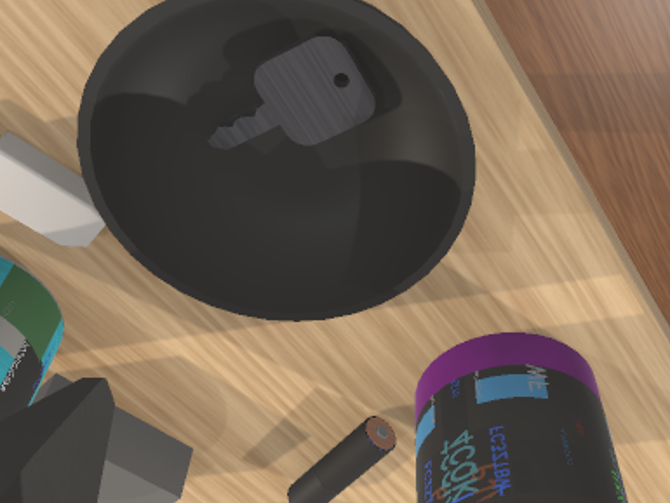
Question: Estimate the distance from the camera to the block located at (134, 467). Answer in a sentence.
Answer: Measured from the camera, the block located at (134, 467) is 0.280 m away.

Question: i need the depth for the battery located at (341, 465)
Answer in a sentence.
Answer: Looking through the camera, the battery located at (341, 465) is about 0.284 m away.

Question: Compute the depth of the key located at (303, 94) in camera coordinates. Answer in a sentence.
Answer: Looking through the camera, the key located at (303, 94) is about 0.199 m away.

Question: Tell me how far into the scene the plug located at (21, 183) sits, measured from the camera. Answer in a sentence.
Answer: The z-distance from the camera to the plug located at (21, 183) is 0.222 m.

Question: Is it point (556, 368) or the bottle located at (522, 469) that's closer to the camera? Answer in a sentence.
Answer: Of the bottle located at (522, 469) and point (556, 368), the one nearer the lens is the bottle located at (522, 469).

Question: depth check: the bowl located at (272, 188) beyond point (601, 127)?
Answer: no

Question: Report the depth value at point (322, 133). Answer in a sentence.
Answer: In this image, the depth of point (322, 133) is roughly 0.205 m.

